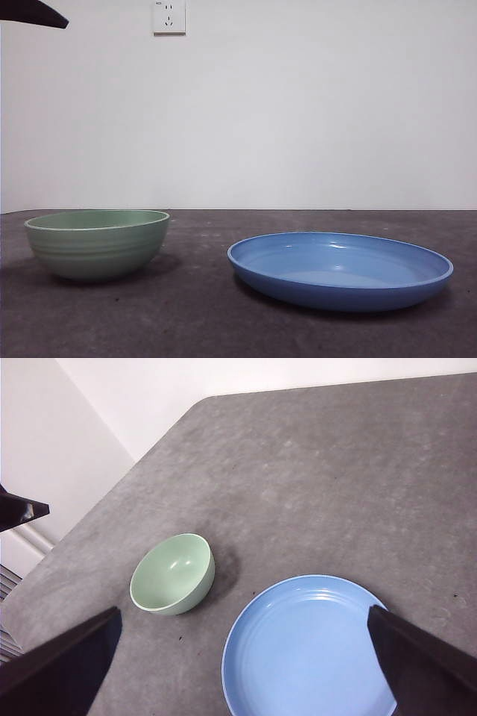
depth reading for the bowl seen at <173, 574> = 0.569 m
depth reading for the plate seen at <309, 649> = 0.388 m
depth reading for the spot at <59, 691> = 0.089 m
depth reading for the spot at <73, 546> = 0.755 m
